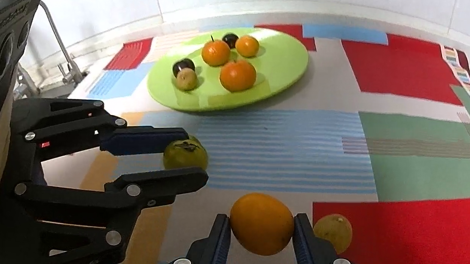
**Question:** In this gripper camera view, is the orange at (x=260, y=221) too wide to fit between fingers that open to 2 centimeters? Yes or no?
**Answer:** yes

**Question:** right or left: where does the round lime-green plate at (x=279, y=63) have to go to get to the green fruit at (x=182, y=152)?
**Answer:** left

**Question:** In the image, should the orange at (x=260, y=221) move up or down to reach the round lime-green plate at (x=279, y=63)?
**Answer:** up

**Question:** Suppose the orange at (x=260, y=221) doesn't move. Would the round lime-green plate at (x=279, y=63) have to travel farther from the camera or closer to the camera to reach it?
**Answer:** closer

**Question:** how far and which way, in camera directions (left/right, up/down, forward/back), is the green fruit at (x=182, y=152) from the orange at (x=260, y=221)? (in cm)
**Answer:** 4.7 left / 3.3 up / 2.9 forward

